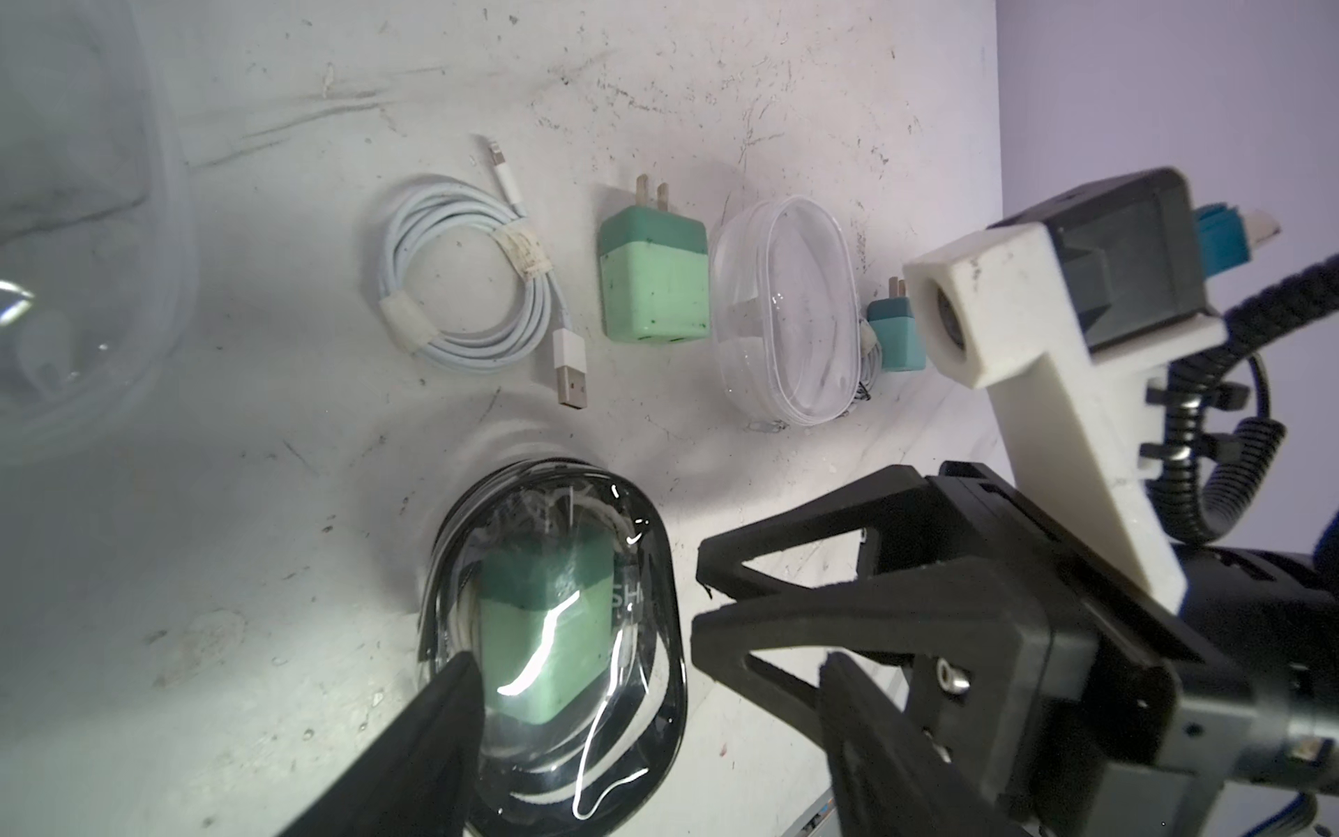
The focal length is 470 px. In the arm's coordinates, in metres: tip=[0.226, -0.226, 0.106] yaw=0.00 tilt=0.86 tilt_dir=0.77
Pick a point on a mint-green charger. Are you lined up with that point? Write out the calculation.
Mint-green charger: at (542, 637)
Going straight down, the gripper lands at: (551, 619)
Error right in the image ~ -0.002 m
Error up in the image ~ -0.004 m
Image right, in the arm's axes = (cos(yaw), sin(yaw)) = (cos(0.00), sin(0.00)) = (1.000, 0.000)
Image up, in the arm's axes = (-sin(yaw), cos(yaw)) = (0.000, 1.000)
Move = error right * image right + error up * image up = -0.002 * (1.000, 0.000) + (-0.004) * (0.000, 1.000) = (-0.002, -0.004) m
New position = tip + move = (0.226, -0.226) + (-0.002, -0.004) = (0.224, -0.230) m
Distance to move = sqrt((-0.002)**2 + (-0.004)**2) = 0.004 m
Lined up (within 0.02 m)? 0.004 < 0.02, so yes
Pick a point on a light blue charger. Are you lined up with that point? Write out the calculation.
Light blue charger: at (895, 340)
Going straight down, the gripper lands at: (551, 619)
Error right in the image ~ 0.265 m
Error up in the image ~ 0.117 m
Image right, in the arm's axes = (cos(yaw), sin(yaw)) = (cos(0.00), sin(0.00)) = (1.000, 0.000)
Image up, in the arm's axes = (-sin(yaw), cos(yaw)) = (0.000, 1.000)
Move = error right * image right + error up * image up = 0.265 * (1.000, 0.000) + 0.117 * (0.000, 1.000) = (0.265, 0.117) m
New position = tip + move = (0.226, -0.226) + (0.265, 0.117) = (0.491, -0.109) m
Distance to move = sqrt(0.265**2 + 0.117**2) = 0.290 m
Lined up (within 0.02 m)? 0.290 >= 0.02, so no
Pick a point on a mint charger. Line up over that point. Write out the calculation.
Mint charger: at (653, 283)
Going straight down, the gripper lands at: (551, 619)
Error right in the image ~ 0.046 m
Error up in the image ~ 0.104 m
Image right, in the arm's axes = (cos(yaw), sin(yaw)) = (cos(0.00), sin(0.00)) = (1.000, 0.000)
Image up, in the arm's axes = (-sin(yaw), cos(yaw)) = (0.000, 1.000)
Move = error right * image right + error up * image up = 0.046 * (1.000, 0.000) + 0.104 * (0.000, 1.000) = (0.046, 0.104) m
New position = tip + move = (0.226, -0.226) + (0.046, 0.104) = (0.272, -0.122) m
Distance to move = sqrt(0.046**2 + 0.104**2) = 0.114 m
Lined up before the move (within 0.02 m)? 0.114 >= 0.02, so no
